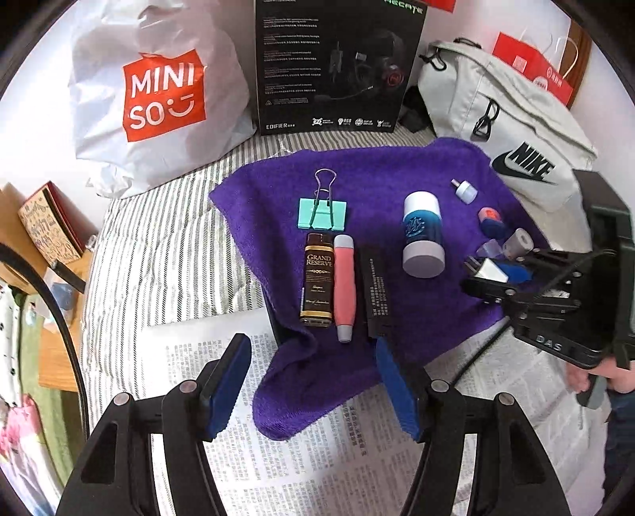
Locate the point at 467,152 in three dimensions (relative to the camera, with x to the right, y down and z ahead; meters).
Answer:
(0.218, -0.175, 0.262)

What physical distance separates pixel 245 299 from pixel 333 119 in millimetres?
277

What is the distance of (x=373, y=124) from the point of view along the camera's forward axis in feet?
1.02

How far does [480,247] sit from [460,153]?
157 mm

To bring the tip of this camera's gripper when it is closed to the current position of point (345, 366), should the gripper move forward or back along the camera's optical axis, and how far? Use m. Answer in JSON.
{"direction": "forward", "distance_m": 0.033}

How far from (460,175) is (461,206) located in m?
0.06

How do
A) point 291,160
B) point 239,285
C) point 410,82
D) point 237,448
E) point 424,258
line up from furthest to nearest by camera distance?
point 410,82, point 291,160, point 239,285, point 424,258, point 237,448

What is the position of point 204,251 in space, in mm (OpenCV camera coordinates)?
(-102, -23, 210)

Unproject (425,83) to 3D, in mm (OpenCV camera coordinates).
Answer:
(183, -314, 273)

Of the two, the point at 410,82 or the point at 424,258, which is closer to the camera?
the point at 424,258

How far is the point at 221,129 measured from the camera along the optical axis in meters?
0.23

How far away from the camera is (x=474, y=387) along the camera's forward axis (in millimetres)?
160

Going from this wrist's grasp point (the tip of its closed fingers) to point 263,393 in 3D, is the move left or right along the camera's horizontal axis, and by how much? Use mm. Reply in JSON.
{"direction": "left", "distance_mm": 29}

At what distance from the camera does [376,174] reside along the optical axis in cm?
25.1

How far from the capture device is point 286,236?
0.21m

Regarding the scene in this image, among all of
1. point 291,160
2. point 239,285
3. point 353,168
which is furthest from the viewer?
point 353,168

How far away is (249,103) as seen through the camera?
26.1 cm

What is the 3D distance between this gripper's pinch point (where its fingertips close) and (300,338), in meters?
0.03

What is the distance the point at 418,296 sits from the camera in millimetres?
192

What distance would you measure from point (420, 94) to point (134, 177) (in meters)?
0.46

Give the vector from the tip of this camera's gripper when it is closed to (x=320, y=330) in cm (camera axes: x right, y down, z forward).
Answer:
(0.5, 0.5, 4.5)

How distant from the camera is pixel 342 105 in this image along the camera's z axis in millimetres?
276

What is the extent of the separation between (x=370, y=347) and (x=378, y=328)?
0.02m

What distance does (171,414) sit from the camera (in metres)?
0.06

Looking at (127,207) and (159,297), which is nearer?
(159,297)

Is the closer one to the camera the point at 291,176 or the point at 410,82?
the point at 291,176

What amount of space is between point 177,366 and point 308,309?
0.11 metres
